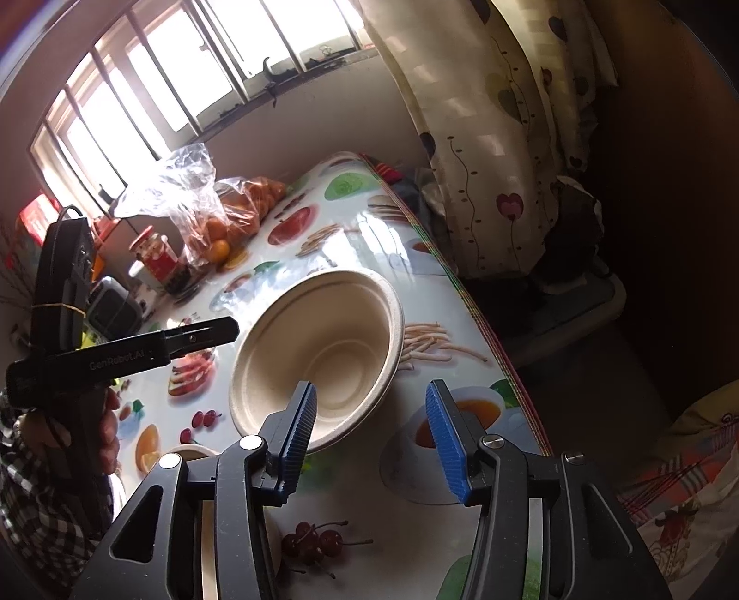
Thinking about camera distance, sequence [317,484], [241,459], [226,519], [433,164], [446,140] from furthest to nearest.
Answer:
[433,164]
[446,140]
[317,484]
[241,459]
[226,519]

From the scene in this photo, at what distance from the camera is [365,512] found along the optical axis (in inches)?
5.46

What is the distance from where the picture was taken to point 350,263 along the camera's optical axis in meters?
0.282

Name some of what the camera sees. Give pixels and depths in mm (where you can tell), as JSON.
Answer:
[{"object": "beige paper bowl", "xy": [323, 341], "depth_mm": 221}, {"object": "checked sleeve", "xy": [27, 507]}, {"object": "red jar", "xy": [157, 258], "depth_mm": 410}]

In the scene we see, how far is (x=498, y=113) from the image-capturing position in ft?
0.884

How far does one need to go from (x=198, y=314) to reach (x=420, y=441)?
36.2cm

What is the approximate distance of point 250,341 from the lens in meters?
0.204

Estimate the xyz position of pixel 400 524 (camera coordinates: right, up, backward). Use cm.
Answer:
(1.7, -11.7, -12.6)

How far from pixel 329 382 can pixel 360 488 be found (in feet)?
0.267

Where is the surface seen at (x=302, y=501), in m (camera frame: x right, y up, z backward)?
(-0.045, -0.126, -0.157)

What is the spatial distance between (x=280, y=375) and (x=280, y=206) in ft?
1.302

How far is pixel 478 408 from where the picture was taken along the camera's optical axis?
0.152m

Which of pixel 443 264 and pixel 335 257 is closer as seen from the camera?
pixel 443 264

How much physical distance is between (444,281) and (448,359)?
7.5 centimetres

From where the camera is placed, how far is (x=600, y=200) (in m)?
0.469

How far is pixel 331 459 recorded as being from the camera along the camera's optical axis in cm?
17.0

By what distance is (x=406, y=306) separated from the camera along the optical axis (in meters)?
0.220

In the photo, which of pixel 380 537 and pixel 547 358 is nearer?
pixel 380 537
